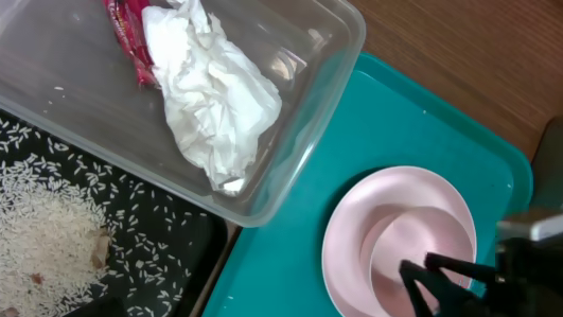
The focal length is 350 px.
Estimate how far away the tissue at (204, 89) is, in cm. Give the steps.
Actual size ≈ 8.6 cm
Opposite edges: (167, 121), (244, 56)
Apparent size = sqrt((244 - 167)^2 + (121 - 56)^2) = 101 px
Distance = focal length * actual size / apparent size = 350 * 8.6 / 101 = 29.8 cm
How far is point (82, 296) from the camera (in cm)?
31.2
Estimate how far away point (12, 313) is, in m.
0.299
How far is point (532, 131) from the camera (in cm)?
43.7
